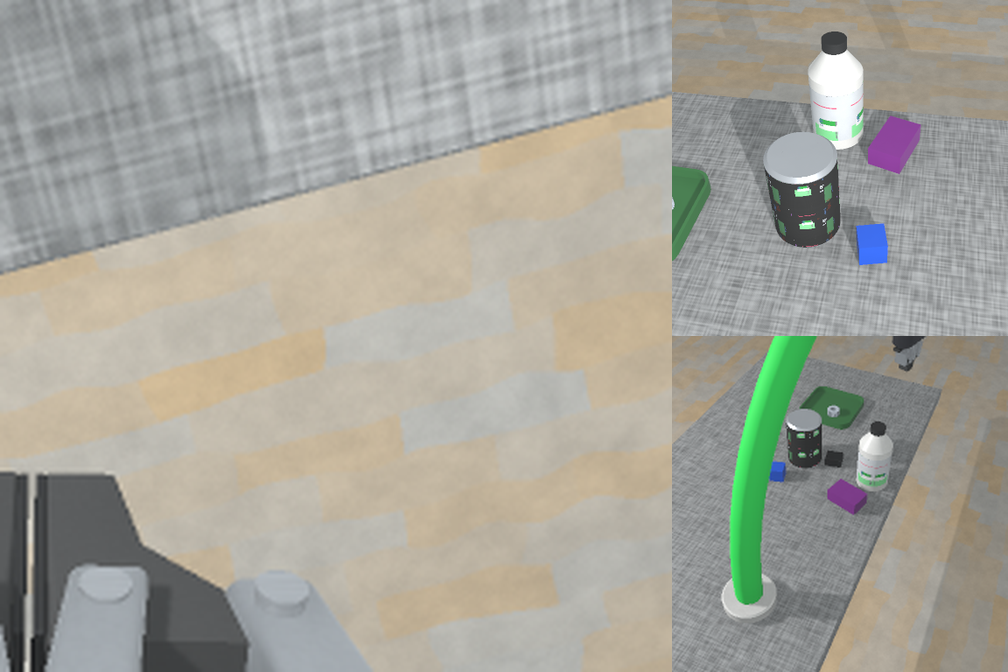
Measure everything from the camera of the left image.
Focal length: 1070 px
How far from the camera would you say pixel <517, 82> is? Tell me briefly.

Roughly 349 mm.

Give the 3D distance separating pixel <73, 344> and pixel <265, 418>. Tell me briefly.

Approximately 212 mm.

What's the front-to-back distance from pixel <446, 239> to pixel <571, 581>, relative to the camera? Tell me briefly.

About 193 mm further away.

closest to cam between pixel <73, 344> and pixel <364, 643>? Tell me briefly.

Pixel <73, 344>.

Let me know whether pixel <265, 418> is farther from the camera than 2000 mm. Reply YES or NO.

NO.

does pixel <650, 110> sit further than 500 mm away from the lens
Reply YES or NO.

YES.

